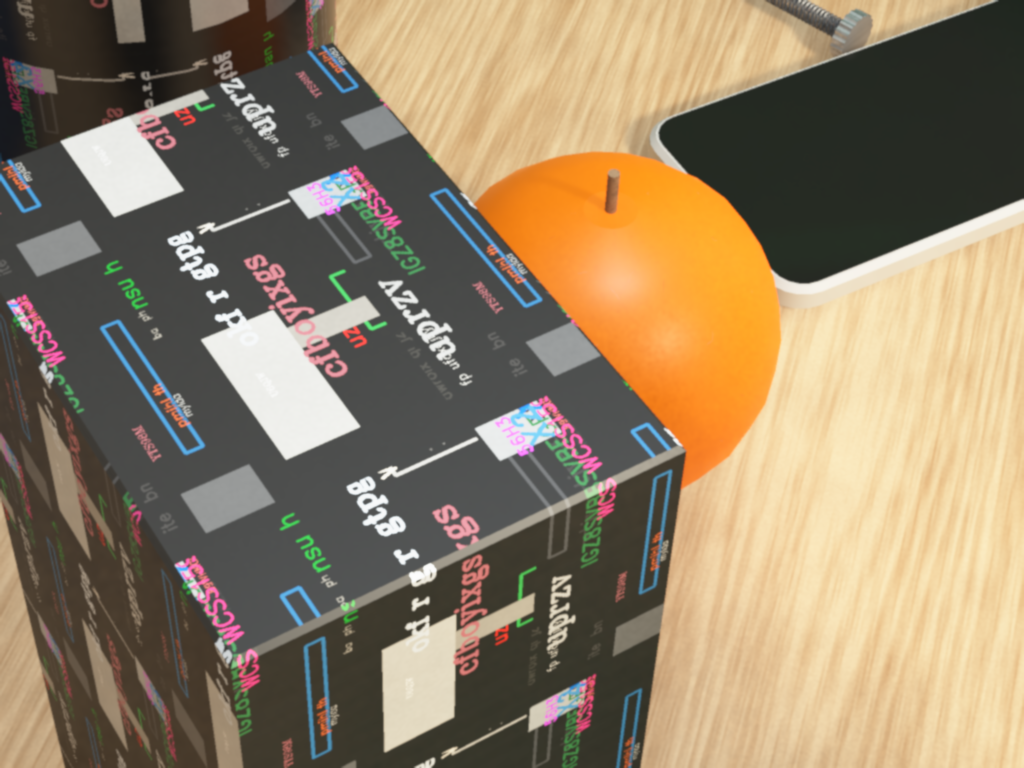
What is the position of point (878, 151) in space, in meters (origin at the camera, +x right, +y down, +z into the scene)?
(0.094, -0.060, 0.547)

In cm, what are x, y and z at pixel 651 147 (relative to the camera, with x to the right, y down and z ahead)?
(3.6, -6.1, 54.9)

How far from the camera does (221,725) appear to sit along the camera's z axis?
0.879ft

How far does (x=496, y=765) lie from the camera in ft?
0.999

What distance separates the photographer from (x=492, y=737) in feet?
0.978

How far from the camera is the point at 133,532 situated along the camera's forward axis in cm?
26.9

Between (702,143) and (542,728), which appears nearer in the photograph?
(542,728)

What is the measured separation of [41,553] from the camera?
1.113 ft

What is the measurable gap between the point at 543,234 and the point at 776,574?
0.094 metres

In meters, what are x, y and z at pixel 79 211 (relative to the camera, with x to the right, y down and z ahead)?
(-0.061, -0.024, 0.299)

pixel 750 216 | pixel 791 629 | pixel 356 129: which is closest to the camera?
pixel 356 129

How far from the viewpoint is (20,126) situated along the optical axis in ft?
1.435

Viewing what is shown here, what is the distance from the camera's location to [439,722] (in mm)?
287

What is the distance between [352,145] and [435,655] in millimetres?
79

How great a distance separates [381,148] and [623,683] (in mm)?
85

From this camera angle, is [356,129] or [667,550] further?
[356,129]

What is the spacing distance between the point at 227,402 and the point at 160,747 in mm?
65

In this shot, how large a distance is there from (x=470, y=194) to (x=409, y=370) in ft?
0.876

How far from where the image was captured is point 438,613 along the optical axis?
0.268 m

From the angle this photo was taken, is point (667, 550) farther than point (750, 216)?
No

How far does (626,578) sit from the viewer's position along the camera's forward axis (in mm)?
288

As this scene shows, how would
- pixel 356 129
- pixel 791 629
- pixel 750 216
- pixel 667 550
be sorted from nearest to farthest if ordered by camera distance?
pixel 667 550 → pixel 356 129 → pixel 791 629 → pixel 750 216

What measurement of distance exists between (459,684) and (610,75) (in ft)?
1.050
